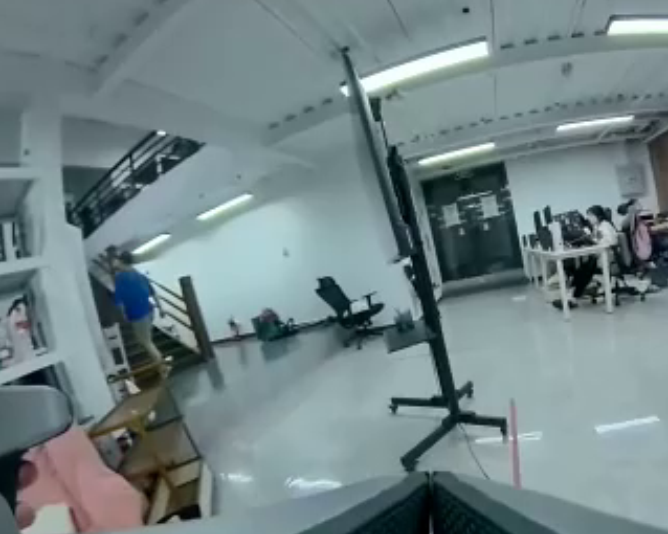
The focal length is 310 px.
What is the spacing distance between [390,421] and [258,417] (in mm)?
1313

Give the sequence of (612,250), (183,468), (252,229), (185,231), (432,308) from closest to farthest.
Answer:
1. (432,308)
2. (183,468)
3. (612,250)
4. (252,229)
5. (185,231)

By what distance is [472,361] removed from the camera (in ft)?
8.109

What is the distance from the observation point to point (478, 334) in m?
3.219

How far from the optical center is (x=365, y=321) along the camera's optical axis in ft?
14.214

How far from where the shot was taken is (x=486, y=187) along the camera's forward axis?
501.8cm

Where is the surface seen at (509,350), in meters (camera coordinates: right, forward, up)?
(1.538, 2.435, -0.732)

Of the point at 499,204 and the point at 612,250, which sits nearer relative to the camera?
the point at 612,250

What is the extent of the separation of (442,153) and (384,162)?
165.83 inches

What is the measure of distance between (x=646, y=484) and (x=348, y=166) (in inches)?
193.56

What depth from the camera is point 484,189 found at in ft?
16.529

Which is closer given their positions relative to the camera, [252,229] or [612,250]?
[612,250]

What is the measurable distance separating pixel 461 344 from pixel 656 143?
223.19 inches

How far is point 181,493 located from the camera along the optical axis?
158.4cm

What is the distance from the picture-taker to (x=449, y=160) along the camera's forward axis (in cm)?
524.2

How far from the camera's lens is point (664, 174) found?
12.266 feet

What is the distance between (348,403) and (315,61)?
9.606 ft

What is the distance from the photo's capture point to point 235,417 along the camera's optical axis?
8.907 ft

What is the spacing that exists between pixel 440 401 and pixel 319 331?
3038 mm

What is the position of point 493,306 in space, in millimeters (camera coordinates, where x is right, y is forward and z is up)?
(2378, 4336, -569)

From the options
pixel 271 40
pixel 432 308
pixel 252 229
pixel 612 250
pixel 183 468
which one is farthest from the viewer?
pixel 252 229

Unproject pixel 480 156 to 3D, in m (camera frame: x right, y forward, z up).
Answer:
(2.406, 5.009, 2.008)
